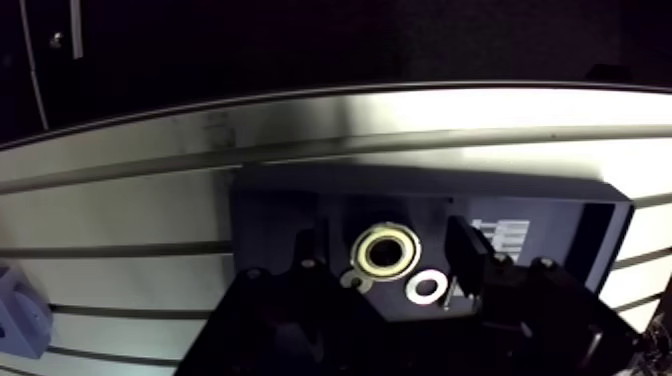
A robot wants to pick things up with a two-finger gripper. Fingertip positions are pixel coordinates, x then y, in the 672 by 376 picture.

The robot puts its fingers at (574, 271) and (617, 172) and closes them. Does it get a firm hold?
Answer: No

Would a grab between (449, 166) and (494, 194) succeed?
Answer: No

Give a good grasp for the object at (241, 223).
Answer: [[459, 207], [470, 152]]

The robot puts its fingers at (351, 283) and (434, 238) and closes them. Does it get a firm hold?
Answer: Yes

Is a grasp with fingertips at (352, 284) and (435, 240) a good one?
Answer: Yes

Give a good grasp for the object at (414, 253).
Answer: [[333, 263], [435, 228]]

